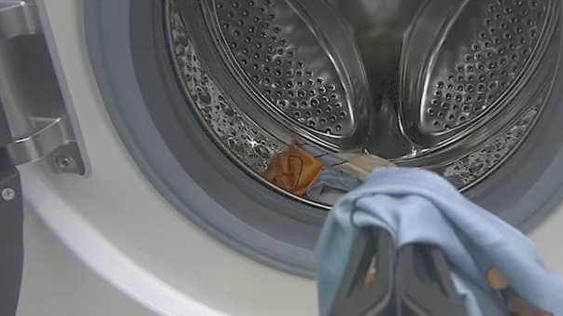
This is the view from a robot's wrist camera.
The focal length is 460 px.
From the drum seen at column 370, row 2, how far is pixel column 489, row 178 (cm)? Straight line: 27.8 cm.
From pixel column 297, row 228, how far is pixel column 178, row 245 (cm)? Straight line: 8.7 cm.
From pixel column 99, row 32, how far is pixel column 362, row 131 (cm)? Straight line: 38.5 cm.
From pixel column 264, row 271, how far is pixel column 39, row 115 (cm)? Straight line: 18.3 cm.
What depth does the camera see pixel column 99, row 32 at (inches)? It's about 11.3 in away.
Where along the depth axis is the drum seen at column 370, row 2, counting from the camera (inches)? Roughly 20.6 in.
